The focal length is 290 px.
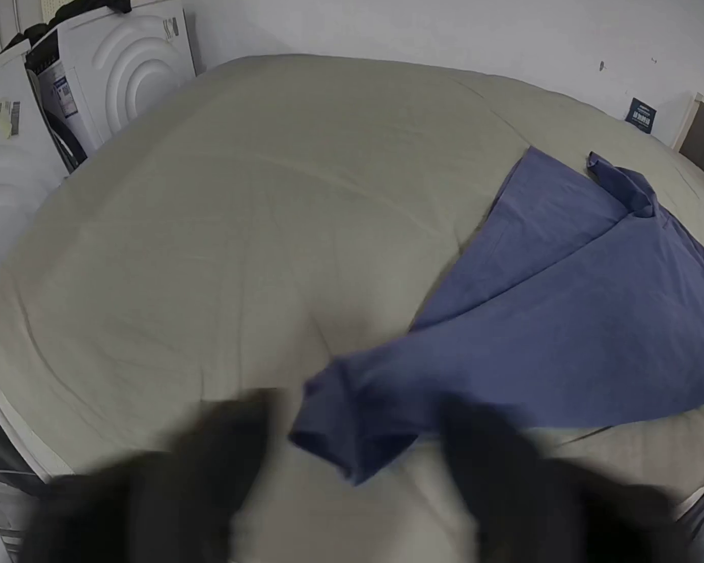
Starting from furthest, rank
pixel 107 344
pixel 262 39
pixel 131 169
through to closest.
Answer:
pixel 262 39, pixel 131 169, pixel 107 344

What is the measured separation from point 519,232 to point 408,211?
11.0 centimetres

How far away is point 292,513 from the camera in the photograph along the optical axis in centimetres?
12.5

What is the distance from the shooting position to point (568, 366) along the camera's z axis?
0.166 metres

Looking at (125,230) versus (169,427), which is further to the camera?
(125,230)

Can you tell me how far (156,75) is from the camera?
2.029ft

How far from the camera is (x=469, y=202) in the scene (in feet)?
0.887

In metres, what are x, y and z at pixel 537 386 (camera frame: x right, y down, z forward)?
(0.123, 0.071, 0.160)

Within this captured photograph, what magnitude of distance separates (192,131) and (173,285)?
33.2 centimetres

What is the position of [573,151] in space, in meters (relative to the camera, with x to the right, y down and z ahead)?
(0.388, -0.226, 0.375)

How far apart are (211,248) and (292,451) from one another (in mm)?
182

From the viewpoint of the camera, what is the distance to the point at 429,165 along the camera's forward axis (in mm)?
312

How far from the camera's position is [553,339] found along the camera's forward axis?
0.588 feet

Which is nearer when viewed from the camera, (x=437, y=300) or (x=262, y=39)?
(x=437, y=300)

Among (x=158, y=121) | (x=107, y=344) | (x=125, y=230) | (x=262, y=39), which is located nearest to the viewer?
(x=107, y=344)

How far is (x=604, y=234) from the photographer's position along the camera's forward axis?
249mm

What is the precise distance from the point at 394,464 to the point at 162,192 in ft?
1.193

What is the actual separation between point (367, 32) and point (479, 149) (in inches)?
31.69

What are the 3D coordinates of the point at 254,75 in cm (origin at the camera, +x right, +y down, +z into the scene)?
(-25.5, -53.0, 59.7)

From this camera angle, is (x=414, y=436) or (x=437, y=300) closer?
(x=414, y=436)

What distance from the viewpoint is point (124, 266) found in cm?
22.7

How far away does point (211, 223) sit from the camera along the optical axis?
0.258m

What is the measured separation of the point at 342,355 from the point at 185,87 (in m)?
0.848
